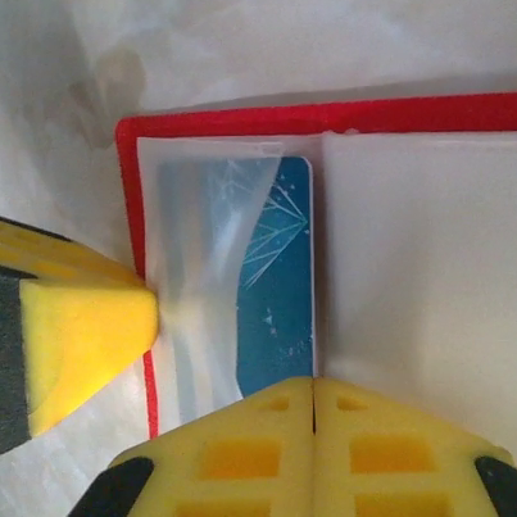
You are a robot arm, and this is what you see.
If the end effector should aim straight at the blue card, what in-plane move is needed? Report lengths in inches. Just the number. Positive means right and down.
(-0.3, -0.6)
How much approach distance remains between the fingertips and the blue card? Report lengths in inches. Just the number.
0.9
